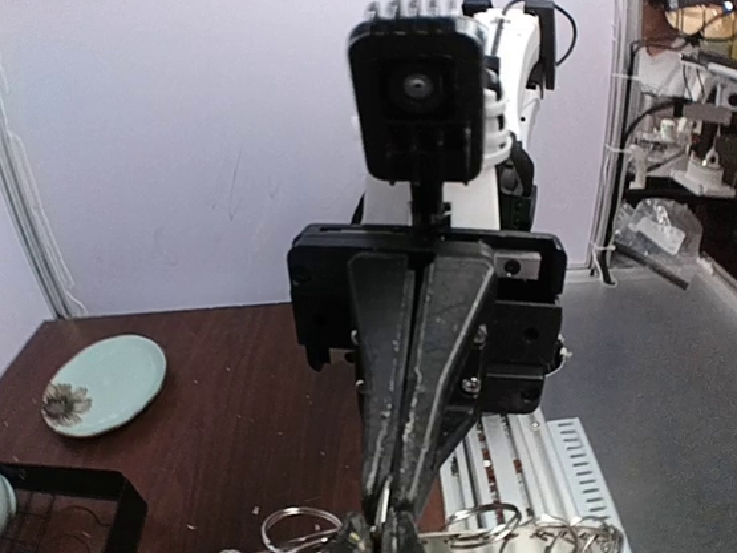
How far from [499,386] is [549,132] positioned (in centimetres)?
56.9

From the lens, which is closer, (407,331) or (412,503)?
(412,503)

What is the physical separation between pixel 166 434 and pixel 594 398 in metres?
0.508

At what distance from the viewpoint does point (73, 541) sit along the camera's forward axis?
32.4 cm

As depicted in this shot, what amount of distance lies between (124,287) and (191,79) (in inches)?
15.97

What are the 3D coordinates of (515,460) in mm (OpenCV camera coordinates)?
(151, 187, 413)

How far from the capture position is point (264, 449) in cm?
44.8

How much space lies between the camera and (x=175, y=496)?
1.297ft

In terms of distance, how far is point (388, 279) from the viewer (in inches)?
5.25

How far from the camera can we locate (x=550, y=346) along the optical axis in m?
0.154

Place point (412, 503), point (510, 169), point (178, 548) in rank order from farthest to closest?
point (178, 548)
point (510, 169)
point (412, 503)

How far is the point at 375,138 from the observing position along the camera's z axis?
0.413ft

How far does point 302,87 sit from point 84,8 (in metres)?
0.379

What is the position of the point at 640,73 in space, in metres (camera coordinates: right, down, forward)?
(0.394, -0.301, 0.525)

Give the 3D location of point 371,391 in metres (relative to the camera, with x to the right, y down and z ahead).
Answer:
(0.001, 0.029, 0.109)

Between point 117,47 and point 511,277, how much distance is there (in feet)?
2.226

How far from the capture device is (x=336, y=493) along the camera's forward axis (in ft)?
1.302

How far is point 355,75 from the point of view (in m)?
0.111

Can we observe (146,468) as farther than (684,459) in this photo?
Yes

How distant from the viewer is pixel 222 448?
1.480 feet

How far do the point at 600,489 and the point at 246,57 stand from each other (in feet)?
2.254

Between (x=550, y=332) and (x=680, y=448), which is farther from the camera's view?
(x=680, y=448)

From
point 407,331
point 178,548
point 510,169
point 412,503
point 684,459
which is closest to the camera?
point 412,503
